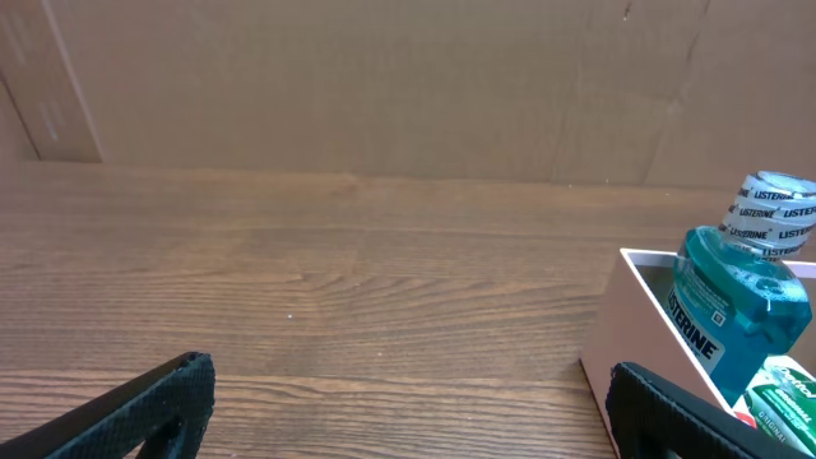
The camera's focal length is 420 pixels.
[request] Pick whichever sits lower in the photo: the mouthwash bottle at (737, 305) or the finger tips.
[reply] The finger tips
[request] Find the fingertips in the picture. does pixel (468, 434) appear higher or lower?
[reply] Lower
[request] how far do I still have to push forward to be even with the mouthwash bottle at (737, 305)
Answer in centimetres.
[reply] 9 centimetres
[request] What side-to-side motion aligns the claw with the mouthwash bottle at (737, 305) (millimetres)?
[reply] Right 158 millimetres
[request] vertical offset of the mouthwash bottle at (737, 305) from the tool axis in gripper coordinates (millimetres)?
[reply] Down 47 millimetres
